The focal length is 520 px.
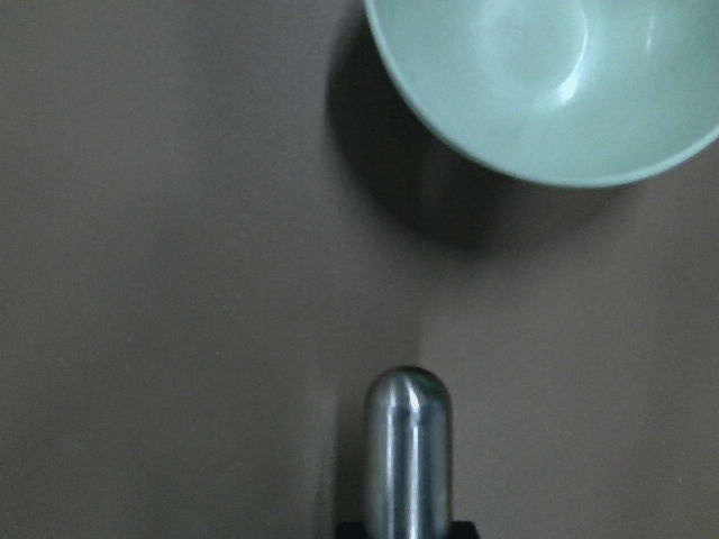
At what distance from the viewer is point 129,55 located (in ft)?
0.659

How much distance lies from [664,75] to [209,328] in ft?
0.638

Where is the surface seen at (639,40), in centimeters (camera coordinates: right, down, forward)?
(10.5, -8.6, 19.5)

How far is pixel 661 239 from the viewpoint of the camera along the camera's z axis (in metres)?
0.219

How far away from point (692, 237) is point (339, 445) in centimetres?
17.2

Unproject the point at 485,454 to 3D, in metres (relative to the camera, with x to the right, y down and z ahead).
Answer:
(0.053, 0.079, 0.220)

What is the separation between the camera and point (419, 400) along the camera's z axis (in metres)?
0.153

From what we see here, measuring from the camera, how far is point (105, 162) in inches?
7.98

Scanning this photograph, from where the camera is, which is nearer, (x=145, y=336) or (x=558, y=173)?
(x=558, y=173)

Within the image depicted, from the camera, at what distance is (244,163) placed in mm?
206

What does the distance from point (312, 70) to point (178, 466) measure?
16.8cm

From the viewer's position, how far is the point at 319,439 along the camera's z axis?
212mm

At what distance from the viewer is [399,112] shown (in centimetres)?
20.8

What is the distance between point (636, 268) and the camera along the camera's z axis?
0.219 metres

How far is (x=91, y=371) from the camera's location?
207 mm

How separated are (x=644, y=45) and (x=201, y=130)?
171 mm

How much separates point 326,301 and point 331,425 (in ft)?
0.167

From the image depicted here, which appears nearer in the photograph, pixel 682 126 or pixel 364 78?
pixel 682 126

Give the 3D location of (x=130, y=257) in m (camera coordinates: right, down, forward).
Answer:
(-0.091, -0.004, 0.205)

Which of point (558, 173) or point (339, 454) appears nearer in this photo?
point (558, 173)

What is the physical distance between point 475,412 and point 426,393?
0.244ft
